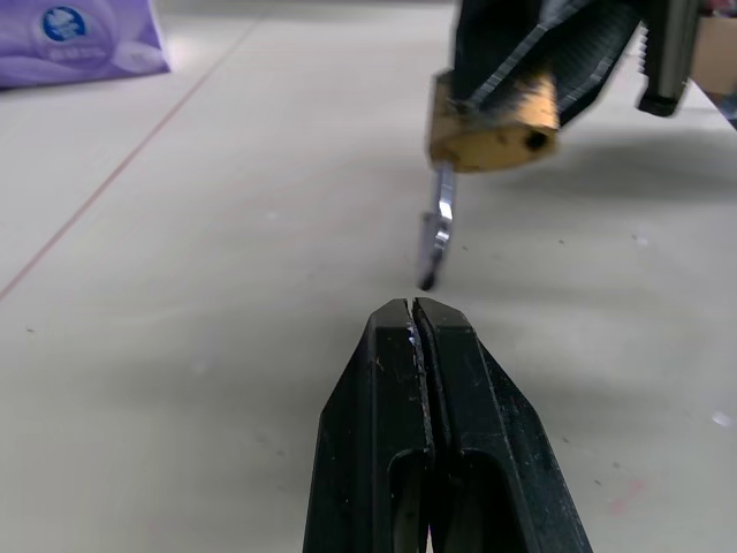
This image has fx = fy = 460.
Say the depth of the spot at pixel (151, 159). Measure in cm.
26.6 cm.
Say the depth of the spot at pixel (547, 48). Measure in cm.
9.0 cm.
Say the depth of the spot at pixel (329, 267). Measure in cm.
19.9 cm.
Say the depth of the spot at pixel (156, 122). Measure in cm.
29.8 cm.
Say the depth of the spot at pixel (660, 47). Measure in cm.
12.4 cm.
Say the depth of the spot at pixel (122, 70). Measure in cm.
33.4 cm.
